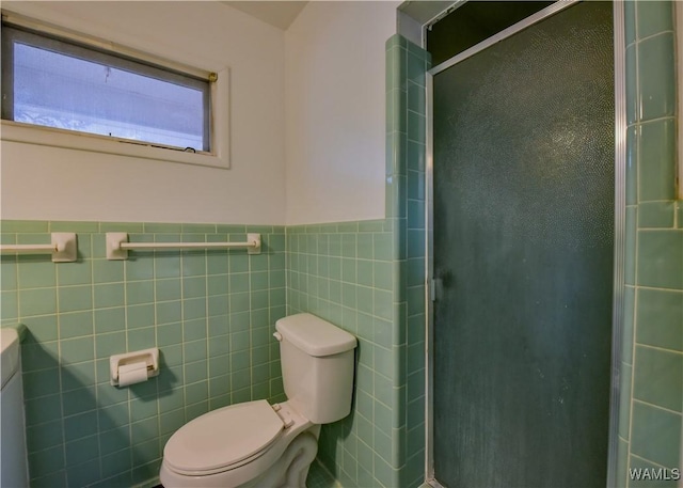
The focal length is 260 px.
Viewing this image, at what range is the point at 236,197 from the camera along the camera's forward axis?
149 centimetres

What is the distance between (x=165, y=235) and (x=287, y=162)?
2.57 feet

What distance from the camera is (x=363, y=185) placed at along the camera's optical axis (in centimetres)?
113

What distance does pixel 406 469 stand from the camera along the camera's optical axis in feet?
3.38

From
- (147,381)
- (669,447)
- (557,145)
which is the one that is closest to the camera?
(669,447)

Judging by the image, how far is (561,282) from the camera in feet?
2.51

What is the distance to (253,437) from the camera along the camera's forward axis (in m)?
1.06

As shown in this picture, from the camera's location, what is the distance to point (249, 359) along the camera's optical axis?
155 cm

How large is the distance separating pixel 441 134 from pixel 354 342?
93cm

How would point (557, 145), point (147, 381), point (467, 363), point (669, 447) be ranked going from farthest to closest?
point (147, 381) > point (467, 363) > point (557, 145) > point (669, 447)

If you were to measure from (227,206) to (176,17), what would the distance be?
967 millimetres

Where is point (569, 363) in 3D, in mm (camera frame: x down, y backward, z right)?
(344, -760, 657)

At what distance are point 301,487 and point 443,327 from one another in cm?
102

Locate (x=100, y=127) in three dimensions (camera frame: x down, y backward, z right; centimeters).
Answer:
(-53, -121, -111)

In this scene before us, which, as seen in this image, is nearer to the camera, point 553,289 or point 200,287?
point 553,289

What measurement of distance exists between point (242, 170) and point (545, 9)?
140 cm

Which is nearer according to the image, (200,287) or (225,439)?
(225,439)

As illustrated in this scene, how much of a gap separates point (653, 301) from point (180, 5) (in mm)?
2095

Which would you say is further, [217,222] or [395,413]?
[217,222]

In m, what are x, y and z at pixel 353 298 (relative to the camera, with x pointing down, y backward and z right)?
(0.24, -1.18, 0.05)

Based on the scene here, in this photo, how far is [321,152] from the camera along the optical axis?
53.8 inches

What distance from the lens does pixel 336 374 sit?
1123 mm

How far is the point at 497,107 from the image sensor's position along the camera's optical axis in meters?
0.89
